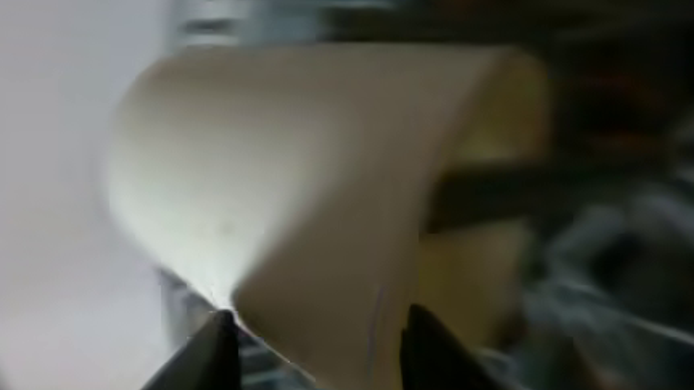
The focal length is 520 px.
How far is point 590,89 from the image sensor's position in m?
0.153

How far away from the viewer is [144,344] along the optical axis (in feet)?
3.364

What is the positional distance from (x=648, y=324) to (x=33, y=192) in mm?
621

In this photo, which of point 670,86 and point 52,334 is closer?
point 670,86

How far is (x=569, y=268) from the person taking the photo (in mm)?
164

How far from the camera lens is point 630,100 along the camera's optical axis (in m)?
0.143

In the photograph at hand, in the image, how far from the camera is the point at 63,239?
67.0cm

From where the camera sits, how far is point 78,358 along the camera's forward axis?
990mm

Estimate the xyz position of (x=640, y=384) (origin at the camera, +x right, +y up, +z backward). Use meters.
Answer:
(0.080, -0.051, -0.151)

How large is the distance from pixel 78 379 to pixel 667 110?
120.6 cm

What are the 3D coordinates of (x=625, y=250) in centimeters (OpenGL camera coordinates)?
(7.5, -1.5, -14.7)

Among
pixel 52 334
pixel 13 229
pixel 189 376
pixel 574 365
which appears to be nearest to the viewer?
pixel 189 376

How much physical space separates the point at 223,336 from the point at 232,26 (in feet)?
0.836

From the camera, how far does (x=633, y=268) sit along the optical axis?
146mm

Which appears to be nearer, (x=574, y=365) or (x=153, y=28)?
(x=574, y=365)

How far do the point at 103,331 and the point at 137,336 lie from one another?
0.078 m

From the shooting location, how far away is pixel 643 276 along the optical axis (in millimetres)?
144

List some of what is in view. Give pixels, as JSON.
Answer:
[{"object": "white cup", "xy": [316, 195]}]
